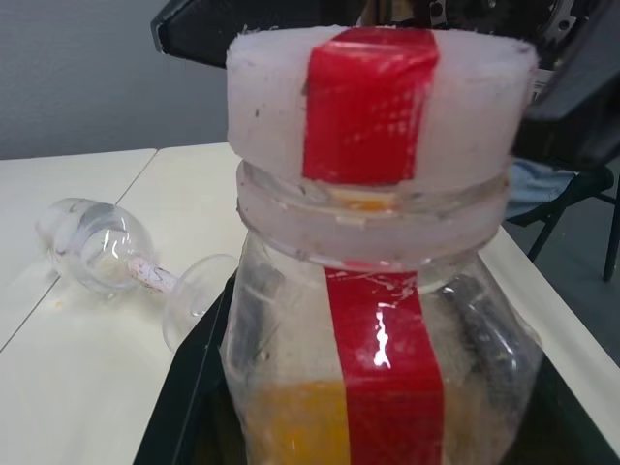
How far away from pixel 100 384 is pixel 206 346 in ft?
0.731

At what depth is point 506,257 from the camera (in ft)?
1.057

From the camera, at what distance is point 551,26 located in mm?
107

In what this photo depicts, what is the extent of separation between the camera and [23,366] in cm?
25.6

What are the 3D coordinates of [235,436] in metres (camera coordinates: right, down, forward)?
(-0.012, 0.034, 0.064)

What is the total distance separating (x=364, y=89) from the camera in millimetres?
59

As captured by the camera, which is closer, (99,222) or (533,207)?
(99,222)

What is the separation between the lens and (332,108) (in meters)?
0.061

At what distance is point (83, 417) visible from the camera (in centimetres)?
22.3

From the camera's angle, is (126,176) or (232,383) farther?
(126,176)

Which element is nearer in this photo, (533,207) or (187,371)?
(187,371)

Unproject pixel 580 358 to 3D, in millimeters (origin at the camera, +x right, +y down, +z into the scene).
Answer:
(172, 80, 240)

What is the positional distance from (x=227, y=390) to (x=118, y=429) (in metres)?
0.200

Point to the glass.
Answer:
(120, 260)

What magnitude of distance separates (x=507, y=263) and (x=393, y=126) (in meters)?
0.299

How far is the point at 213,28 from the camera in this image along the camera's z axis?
0.076m

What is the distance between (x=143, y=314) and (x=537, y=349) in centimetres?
27.5

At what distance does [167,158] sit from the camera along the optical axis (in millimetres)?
534
